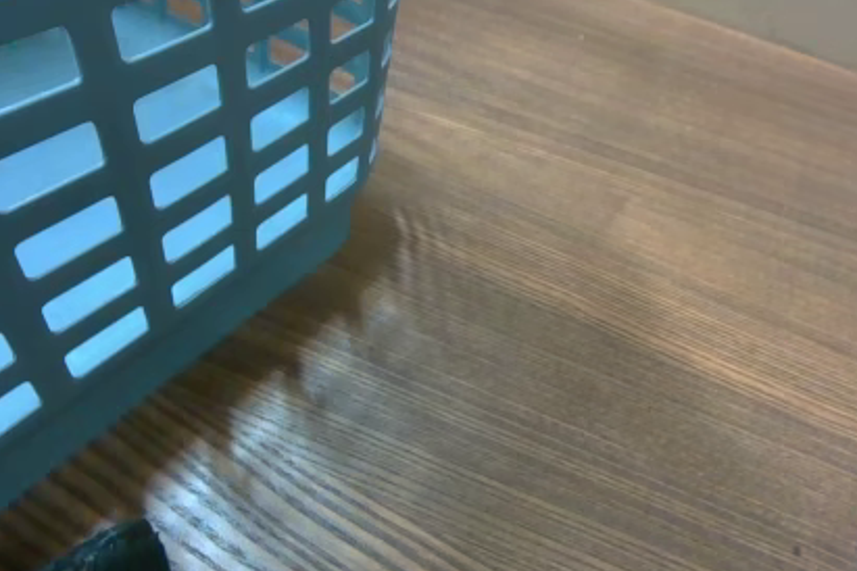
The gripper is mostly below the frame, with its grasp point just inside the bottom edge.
**Question:** Up or down, and how much, to bring the fingers in line with the basket seen at 115,92 in the wrist camera picture in centimetres?
**Answer:** The vertical component of the basket seen at 115,92's offset from the gripper axis, in the wrist image, is 5.1 centimetres up.

**Question:** Which side would I find the basket seen at 115,92 on relative to my fingers, left or right?
**Answer:** With respect to the fingers, the basket seen at 115,92 is located on the left.

**Question:** how far do I still have to push forward to be even with the basket seen at 115,92
Give it in centimetres.
**Answer:** Along where the gripper points, the separation between its tips and the basket seen at 115,92 is 8.8 centimetres.

